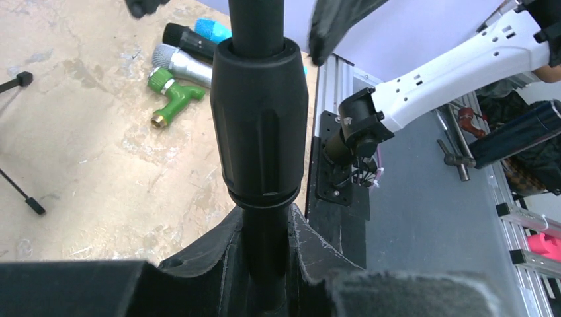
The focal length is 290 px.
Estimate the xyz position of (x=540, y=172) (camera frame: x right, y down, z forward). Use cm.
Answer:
(101.3, 4.7, 111.3)

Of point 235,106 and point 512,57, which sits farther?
point 512,57

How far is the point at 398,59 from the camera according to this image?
69.7 cm

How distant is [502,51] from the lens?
12.67 inches

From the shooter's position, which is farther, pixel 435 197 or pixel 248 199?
pixel 435 197

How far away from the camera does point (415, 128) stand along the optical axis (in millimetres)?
709

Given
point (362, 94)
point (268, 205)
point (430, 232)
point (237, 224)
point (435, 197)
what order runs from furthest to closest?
1. point (435, 197)
2. point (430, 232)
3. point (362, 94)
4. point (237, 224)
5. point (268, 205)

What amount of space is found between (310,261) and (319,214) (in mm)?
409

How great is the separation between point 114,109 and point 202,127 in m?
0.128

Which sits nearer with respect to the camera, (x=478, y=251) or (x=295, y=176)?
(x=295, y=176)

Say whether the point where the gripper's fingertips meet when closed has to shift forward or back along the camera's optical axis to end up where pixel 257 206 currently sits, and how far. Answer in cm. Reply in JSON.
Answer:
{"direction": "back", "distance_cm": 6.7}

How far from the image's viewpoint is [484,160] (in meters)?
0.720

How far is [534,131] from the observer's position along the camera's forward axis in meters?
0.619

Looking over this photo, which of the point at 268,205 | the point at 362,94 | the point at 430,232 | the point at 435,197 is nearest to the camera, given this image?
the point at 268,205

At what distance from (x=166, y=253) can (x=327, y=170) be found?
11.68 inches

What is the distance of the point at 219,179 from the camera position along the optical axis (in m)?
0.437

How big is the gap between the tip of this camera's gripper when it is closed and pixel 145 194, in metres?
0.295

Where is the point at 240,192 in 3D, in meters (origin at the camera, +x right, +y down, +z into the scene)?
(-0.012, 0.009, 0.077)

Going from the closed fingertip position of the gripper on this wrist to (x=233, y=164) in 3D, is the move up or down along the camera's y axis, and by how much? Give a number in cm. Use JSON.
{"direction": "up", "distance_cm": 2.3}

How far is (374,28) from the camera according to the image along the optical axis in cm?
64.1

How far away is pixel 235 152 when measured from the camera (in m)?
0.068

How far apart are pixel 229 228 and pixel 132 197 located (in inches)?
12.76

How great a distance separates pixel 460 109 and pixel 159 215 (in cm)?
83.3

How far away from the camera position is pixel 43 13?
0.439 m

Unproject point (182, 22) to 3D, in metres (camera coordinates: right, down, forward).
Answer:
(-0.202, -0.273, 0.555)

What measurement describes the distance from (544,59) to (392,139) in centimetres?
34.4

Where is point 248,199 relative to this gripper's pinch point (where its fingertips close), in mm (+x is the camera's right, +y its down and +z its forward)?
(-2, -13, -69)
